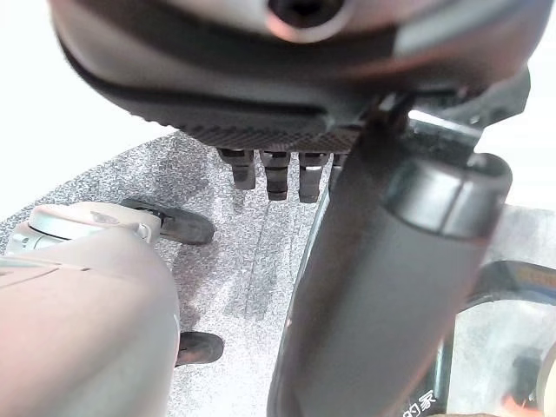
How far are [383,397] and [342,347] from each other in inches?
0.77

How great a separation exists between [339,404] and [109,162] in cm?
61.9

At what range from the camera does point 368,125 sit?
6.4 centimetres

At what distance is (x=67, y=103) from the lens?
20.15 inches

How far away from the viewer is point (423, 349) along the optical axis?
2.62 inches

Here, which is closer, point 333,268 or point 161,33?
point 161,33

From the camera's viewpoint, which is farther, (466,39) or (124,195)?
(124,195)

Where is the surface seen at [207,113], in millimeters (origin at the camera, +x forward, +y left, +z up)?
(65, 20, 25)

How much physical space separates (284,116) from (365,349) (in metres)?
0.062

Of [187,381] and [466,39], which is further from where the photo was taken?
[187,381]

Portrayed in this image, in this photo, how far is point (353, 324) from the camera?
0.068 metres

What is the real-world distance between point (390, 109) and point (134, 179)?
606 mm

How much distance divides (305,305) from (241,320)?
61.3 cm

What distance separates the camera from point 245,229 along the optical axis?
2.056ft

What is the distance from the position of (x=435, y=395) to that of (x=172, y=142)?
647mm

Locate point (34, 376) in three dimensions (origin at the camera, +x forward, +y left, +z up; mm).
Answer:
(139, 136, -84)

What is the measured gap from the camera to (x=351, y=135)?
72 mm

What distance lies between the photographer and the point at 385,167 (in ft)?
0.187

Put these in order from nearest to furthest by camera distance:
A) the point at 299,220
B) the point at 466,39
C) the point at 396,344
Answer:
the point at 466,39
the point at 396,344
the point at 299,220

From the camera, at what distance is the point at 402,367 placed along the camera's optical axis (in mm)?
69

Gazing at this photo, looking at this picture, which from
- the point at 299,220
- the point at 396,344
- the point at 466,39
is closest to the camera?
the point at 466,39

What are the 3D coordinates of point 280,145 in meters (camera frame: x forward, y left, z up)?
(0.084, 0.003, 0.023)

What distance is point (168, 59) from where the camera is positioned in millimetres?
52
